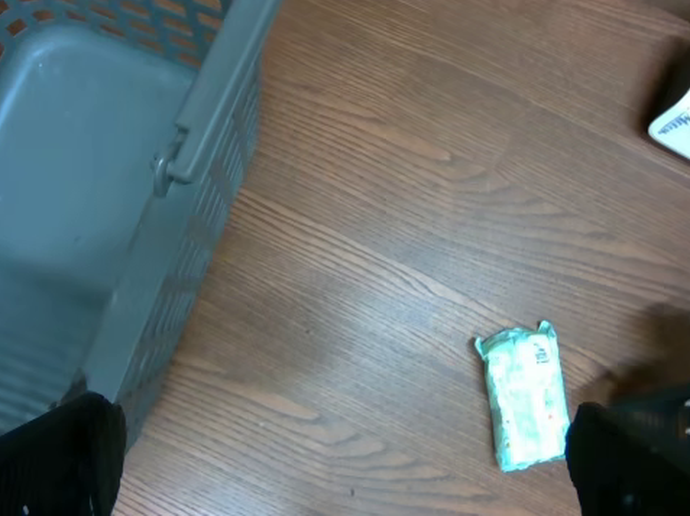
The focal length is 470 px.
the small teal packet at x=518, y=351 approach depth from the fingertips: 28 centimeters.
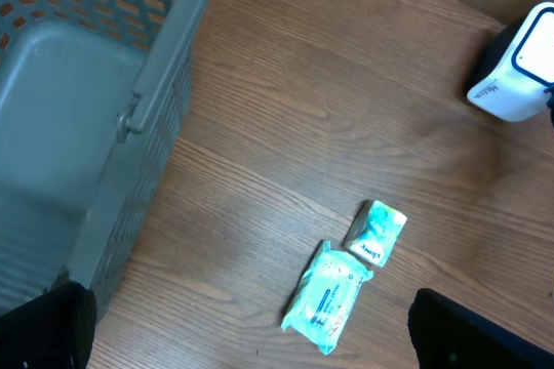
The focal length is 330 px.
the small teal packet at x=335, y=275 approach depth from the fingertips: 26 centimeters.
